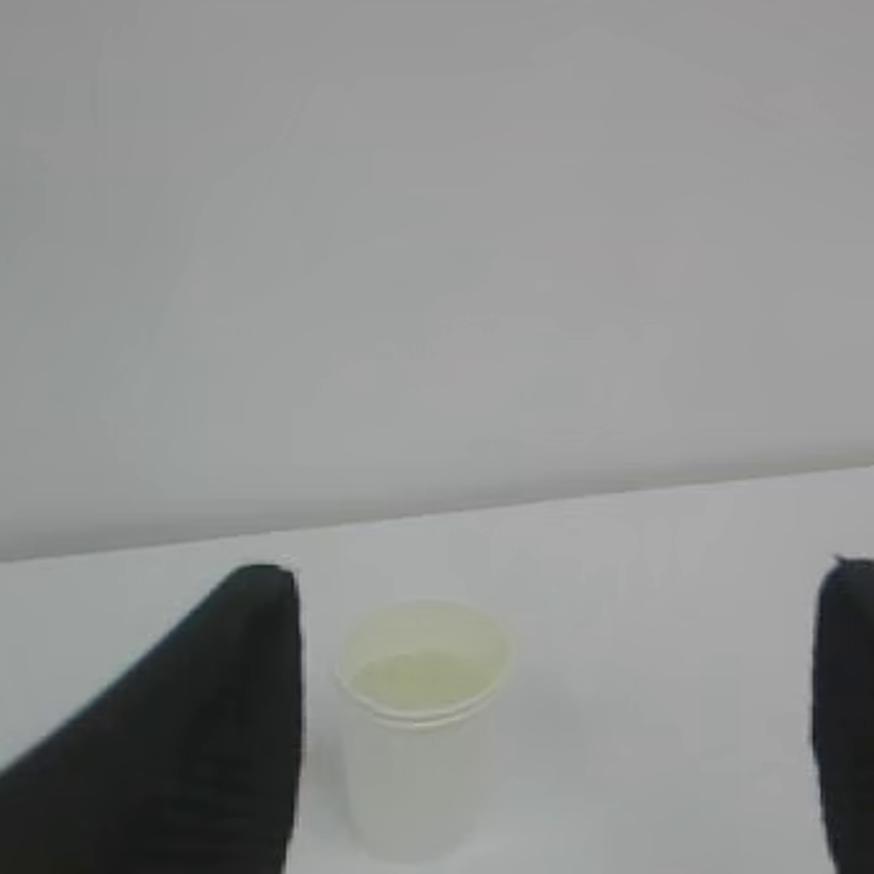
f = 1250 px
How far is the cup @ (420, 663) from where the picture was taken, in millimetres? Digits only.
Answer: 536
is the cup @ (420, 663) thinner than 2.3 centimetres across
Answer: No
